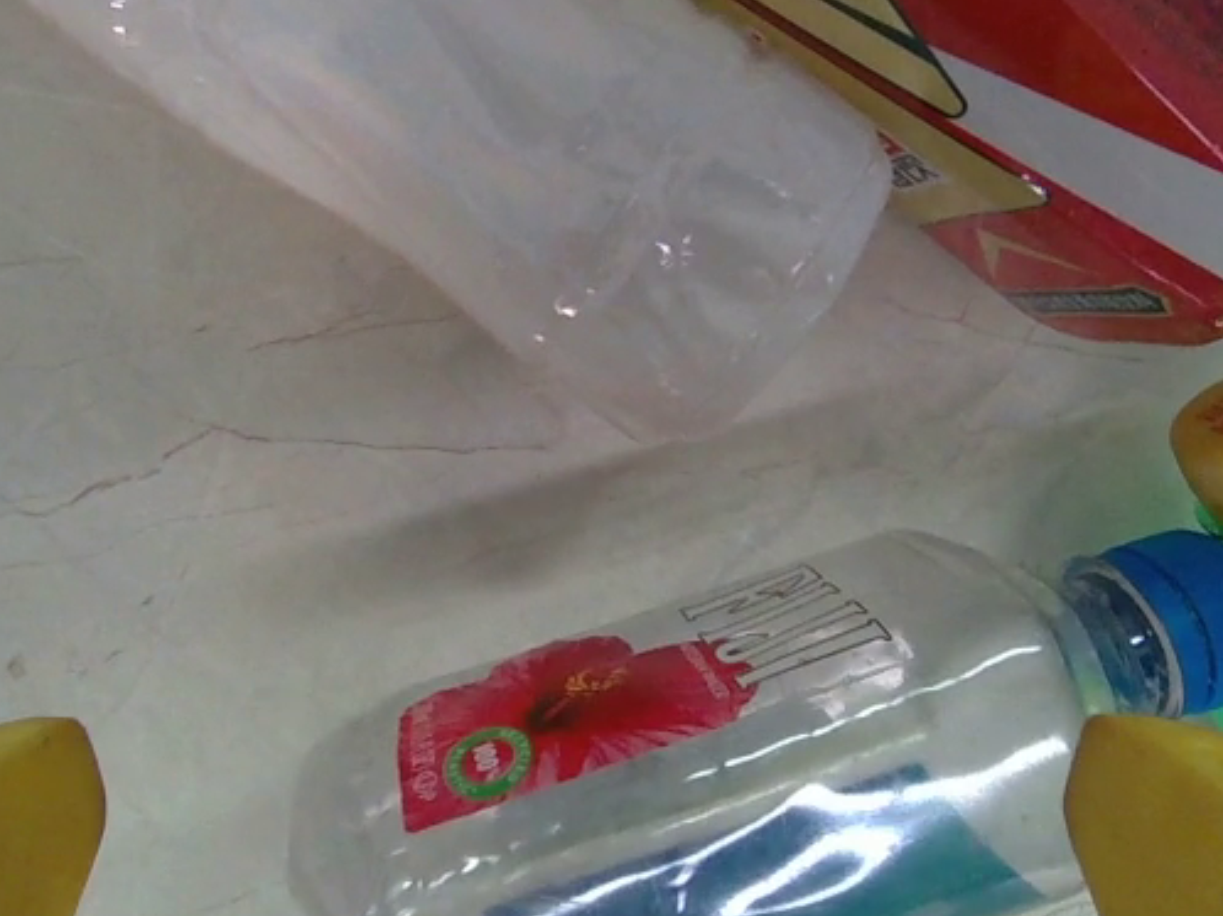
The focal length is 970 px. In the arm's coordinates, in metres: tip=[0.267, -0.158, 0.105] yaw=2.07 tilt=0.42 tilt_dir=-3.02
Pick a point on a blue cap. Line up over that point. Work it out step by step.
Blue cap: at (1214, 605)
Spot straight below the gripper: (504, 566)
Error right in the picture ≈ 0.112 m
Error up in the picture ≈ -0.003 m
Picture right, in the arm's axes = (cos(yaw), sin(yaw)) = (cos(2.07), sin(2.07)) = (-0.479, 0.878)
Picture up, in the arm's axes = (-sin(yaw), cos(yaw)) = (-0.878, -0.479)
Move = error right × picture right + error up × picture up = 0.112 × (-0.479, 0.878) + (-0.003) × (-0.878, -0.479) = (-0.051, 0.100) m
New position = tip + move = (0.267, -0.158) + (-0.051, 0.100) = (0.216, -0.058) m
Distance to move = √((-0.051)² + 0.100²) = 0.112 m
Lined up to begin with (within 0.02 m)? 0.112 ≥ 0.02, so no
